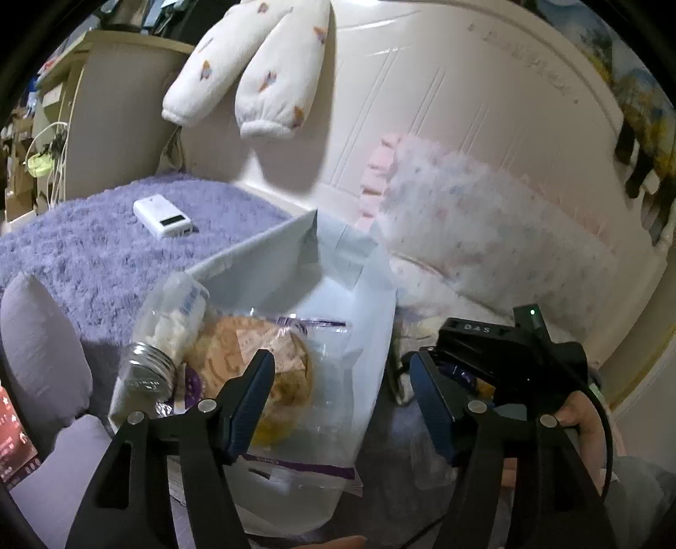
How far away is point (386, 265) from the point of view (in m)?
0.318

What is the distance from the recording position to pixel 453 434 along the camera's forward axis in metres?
0.069

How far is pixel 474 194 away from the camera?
37.8 centimetres

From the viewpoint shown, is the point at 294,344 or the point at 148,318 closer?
the point at 148,318

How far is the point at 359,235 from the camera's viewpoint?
13.90 inches

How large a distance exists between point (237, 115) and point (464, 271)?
53.2cm

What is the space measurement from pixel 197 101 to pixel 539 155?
2.358 ft

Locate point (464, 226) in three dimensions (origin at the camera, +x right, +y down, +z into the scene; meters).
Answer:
(0.201, -0.102, 0.388)

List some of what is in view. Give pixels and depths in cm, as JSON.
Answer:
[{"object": "white bin", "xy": [295, 270], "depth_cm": 39.5}]

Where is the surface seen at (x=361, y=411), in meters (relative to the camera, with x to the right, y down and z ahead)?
(0.012, 0.080, 0.155)

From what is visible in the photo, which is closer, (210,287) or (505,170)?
(210,287)

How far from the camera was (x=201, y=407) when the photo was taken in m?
0.072

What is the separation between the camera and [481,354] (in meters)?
0.180

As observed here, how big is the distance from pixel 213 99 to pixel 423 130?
1.442 feet

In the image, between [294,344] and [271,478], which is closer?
[271,478]

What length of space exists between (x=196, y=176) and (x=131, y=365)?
0.689 meters

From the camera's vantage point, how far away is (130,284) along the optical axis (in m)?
0.239

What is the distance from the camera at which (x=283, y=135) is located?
42.2cm
